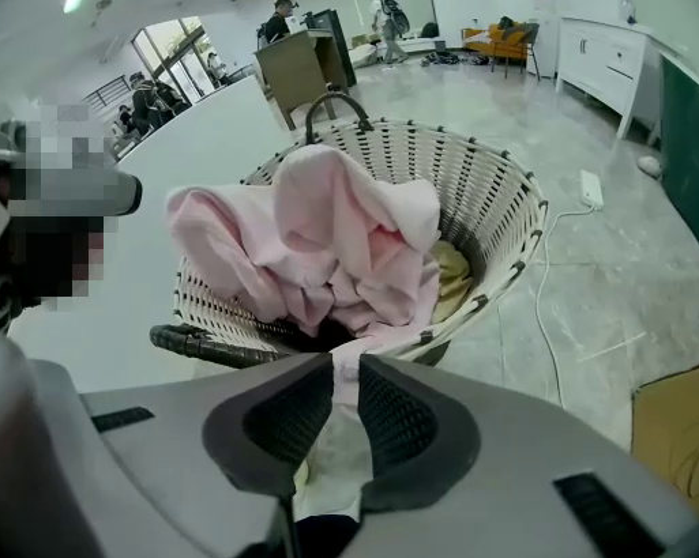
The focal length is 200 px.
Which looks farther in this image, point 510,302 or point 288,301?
point 510,302

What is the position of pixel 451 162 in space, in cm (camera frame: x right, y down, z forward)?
(13.8, -15.2, 23.2)

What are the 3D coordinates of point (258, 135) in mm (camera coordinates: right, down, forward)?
(-450, -692, 812)

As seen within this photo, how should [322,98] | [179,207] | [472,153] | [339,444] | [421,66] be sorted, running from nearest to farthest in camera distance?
[179,207], [472,153], [322,98], [339,444], [421,66]

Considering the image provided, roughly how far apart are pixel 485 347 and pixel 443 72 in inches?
119.96

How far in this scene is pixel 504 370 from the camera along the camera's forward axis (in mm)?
405

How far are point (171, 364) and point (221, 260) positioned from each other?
2.572ft

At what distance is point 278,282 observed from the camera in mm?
276

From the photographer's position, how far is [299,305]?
0.293m

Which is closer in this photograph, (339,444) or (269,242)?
(269,242)

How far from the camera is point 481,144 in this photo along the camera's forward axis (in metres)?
0.179

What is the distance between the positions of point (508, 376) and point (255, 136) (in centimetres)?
128.7

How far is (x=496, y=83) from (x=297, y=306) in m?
2.615

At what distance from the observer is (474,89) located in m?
1.205

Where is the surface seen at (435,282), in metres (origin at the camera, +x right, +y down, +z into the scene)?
(0.120, 0.006, 0.279)

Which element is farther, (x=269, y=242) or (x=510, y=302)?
(x=510, y=302)

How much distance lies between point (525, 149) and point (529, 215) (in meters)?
1.053

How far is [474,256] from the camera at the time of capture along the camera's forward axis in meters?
0.287

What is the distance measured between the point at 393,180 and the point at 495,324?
42.6 centimetres

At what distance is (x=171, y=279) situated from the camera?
0.524 metres

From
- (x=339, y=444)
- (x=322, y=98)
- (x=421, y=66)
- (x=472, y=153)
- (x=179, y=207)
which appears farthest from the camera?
(x=421, y=66)

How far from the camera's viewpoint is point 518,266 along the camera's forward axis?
113mm

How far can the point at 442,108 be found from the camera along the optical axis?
1.091m
